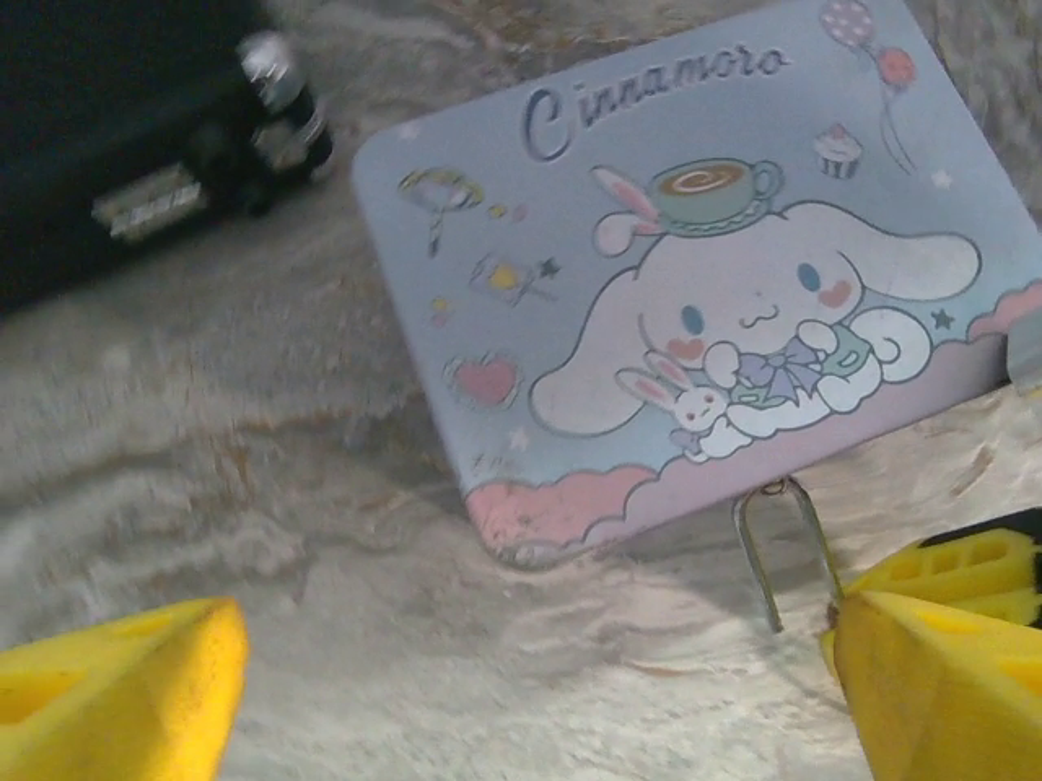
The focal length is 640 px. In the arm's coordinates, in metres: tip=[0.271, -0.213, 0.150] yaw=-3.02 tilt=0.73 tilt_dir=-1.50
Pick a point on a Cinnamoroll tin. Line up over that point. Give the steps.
Cinnamoroll tin: at (686, 277)
Where the gripper would land: (513, 592)
Error right in the image ≈ 0.045 m
Error up in the image ≈ 0.084 m
Image right, in the arm's axes = (cos(yaw), sin(yaw)) = (cos(-3.02), sin(-3.02)) = (-0.993, -0.121)
Image up, in the arm's axes = (-sin(yaw), cos(yaw)) = (0.121, -0.993)
Move = error right × image right + error up × image up = 0.045 × (-0.993, -0.121) + 0.084 × (0.121, -0.993) = (-0.035, -0.089) m
Goal = tip + move = (0.271, -0.213) + (-0.035, -0.089) = (0.236, -0.302) m
Distance to move = √((-0.035)² + (-0.089)²) = 0.096 m
Lined up already (within 0.02 m)? 0.096 ≥ 0.02, so no
